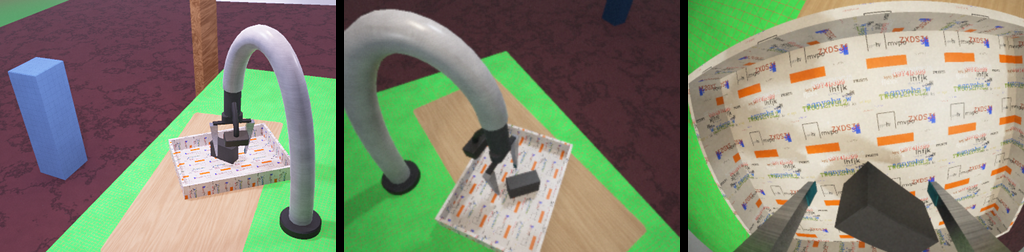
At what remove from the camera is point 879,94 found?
0.116m

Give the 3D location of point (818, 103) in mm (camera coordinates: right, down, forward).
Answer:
(-28, -17, 122)

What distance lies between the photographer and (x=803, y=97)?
0.121 metres

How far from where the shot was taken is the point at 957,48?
10.0 centimetres

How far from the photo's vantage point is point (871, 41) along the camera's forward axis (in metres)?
0.105

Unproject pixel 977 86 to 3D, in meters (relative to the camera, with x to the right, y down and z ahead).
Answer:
(0.099, -0.032, 0.107)

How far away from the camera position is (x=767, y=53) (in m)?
0.099

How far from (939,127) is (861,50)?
84mm

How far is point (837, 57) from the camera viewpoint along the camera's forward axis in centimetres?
11.1

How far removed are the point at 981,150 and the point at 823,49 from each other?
16.3 cm

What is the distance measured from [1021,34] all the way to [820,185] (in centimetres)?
22.3

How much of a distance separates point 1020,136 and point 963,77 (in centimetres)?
9.0

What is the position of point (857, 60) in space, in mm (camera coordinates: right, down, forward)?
(0, -46, 111)

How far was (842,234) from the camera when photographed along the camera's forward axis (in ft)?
0.541

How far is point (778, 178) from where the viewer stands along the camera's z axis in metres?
0.147

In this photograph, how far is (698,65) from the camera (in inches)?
4.83
